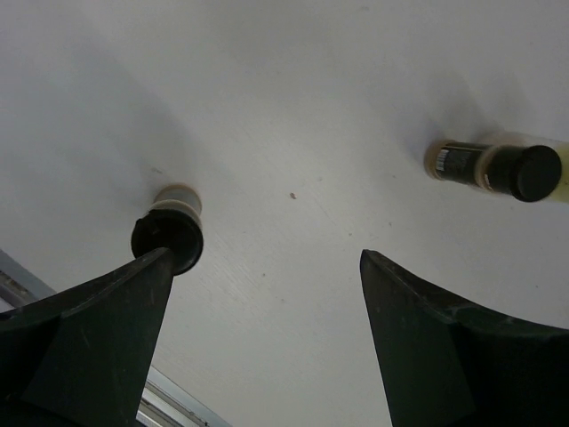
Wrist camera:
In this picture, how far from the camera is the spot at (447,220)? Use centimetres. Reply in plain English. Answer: Close to 36.2 centimetres.
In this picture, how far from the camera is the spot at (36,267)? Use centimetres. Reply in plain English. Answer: Close to 28.5 centimetres.
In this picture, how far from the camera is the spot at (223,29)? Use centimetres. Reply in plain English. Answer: Close to 27.1 centimetres.
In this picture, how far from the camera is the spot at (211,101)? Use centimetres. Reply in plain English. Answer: Close to 28.3 centimetres.
